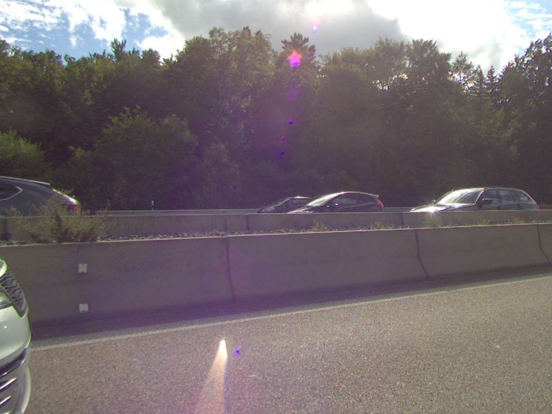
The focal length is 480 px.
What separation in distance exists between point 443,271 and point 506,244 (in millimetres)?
2055

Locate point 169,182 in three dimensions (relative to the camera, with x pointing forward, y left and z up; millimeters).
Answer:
(35506, 7910, 1770)

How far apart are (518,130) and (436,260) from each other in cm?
6818

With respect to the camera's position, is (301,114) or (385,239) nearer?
(385,239)

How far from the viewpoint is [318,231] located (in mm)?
7140

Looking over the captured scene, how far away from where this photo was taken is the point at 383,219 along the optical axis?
9.52 metres

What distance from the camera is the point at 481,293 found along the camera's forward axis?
6.81 meters

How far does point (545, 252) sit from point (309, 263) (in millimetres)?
5788

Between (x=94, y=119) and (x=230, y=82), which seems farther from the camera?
(x=230, y=82)

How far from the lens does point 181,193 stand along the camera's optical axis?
35.2 m

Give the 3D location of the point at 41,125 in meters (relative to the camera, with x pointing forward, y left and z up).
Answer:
(36.65, 18.09, 6.04)

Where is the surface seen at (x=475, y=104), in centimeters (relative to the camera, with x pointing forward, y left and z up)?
(6929, -2895, 1429)

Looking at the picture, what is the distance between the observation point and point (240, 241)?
21.3 ft

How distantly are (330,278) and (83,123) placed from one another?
128 feet

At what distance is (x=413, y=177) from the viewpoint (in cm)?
5521

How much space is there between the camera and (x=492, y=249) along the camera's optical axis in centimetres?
917

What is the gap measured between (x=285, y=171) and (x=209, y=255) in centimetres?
3430

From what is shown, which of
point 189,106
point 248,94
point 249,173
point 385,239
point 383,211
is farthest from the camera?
point 248,94

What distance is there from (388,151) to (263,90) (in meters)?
15.3

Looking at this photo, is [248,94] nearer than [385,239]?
No

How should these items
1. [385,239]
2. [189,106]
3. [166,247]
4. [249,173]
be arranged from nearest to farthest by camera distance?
[166,247] < [385,239] < [249,173] < [189,106]

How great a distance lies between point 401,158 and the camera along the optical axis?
54001mm

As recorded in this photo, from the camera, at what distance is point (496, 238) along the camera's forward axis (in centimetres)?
927
